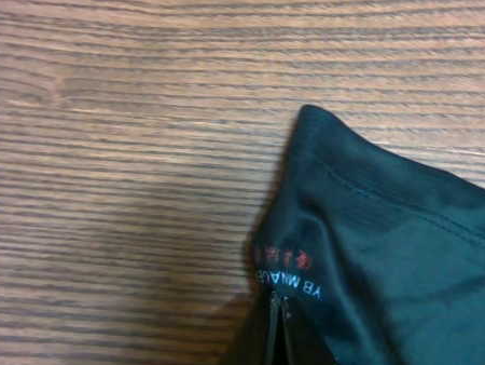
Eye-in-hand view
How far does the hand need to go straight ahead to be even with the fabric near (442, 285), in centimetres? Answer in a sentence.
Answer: Projected onto the approach axis, the distance from the fingertips to the fabric near (442, 285) comes to 1.9 centimetres.
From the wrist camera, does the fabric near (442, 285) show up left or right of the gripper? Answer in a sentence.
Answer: From the hand's current position, the fabric near (442, 285) is to the right.
